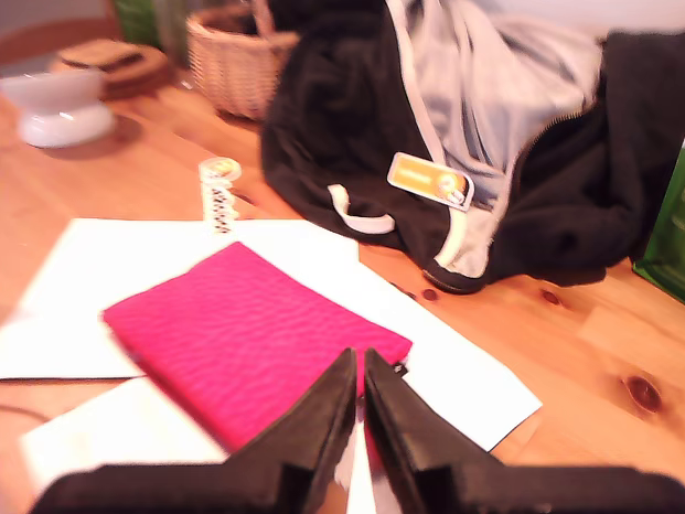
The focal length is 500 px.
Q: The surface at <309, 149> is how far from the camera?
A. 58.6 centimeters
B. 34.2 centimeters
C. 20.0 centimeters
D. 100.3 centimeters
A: A
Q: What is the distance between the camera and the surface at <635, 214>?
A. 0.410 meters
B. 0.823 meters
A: A
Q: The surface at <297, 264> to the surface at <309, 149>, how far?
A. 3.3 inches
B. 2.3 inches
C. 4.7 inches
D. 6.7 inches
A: D
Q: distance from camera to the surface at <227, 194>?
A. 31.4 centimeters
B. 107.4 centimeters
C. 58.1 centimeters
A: C
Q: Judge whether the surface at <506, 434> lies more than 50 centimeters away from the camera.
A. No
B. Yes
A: A
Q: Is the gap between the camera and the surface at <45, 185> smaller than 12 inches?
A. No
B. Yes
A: A
